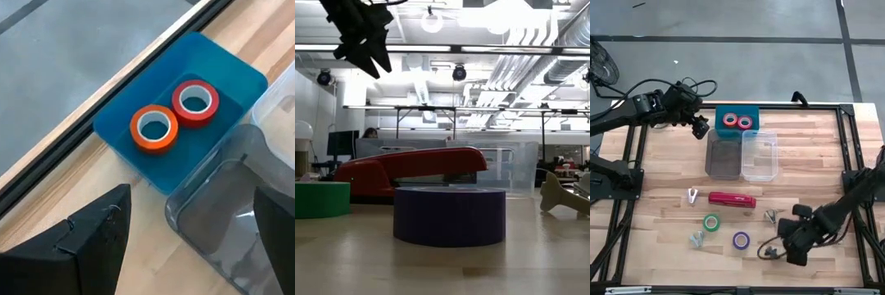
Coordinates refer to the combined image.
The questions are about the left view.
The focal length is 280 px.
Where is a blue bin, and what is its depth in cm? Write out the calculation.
Position in the image: (231, 78)
Edges: (127, 161), (228, 52)
Size in the image = √((228 − 127)² + (161 − 52)²) = 149 px
Actual size ≈ 18.9 cm
Depth = focal length × actual size ÷ size in the image = 280 × 18.9 ÷ 149 = 35.5 cm
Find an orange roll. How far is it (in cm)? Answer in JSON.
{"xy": [154, 129], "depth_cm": 36.8}
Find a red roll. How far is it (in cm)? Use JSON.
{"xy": [195, 102], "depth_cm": 38.6}
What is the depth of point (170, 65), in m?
0.370
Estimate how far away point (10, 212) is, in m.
0.342
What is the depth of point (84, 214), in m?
0.079
